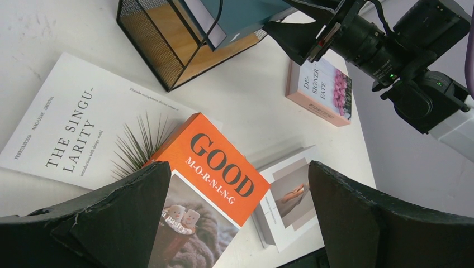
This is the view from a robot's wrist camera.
If the photo book at pixel <283, 216> were slid right in the camera's view with the gripper held still, would the two get closer?
Answer: No
Suppose a sound pulse were emitted from the camera. Which would it hit sooner, the photo book at pixel <283, 216> or the teal book at pixel <246, 14>?
Answer: The teal book
Suppose a cable pulls the photo book at pixel <283, 216> and the teal book at pixel <246, 14> toward the lens at the same speed. Does the teal book at pixel <246, 14> arrive first?
Answer: Yes
